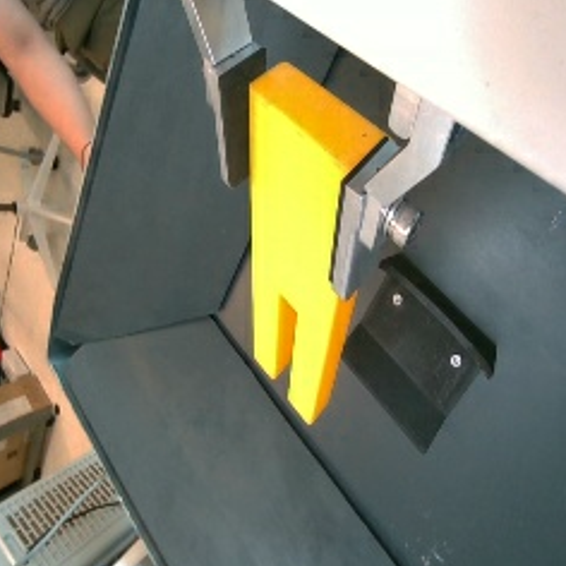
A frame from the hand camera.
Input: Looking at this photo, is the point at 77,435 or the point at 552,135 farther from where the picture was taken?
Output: the point at 77,435
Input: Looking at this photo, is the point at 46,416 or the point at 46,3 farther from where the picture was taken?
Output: the point at 46,416
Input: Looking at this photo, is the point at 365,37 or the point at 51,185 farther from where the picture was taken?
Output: the point at 51,185
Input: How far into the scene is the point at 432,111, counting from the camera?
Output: 8.4 cm
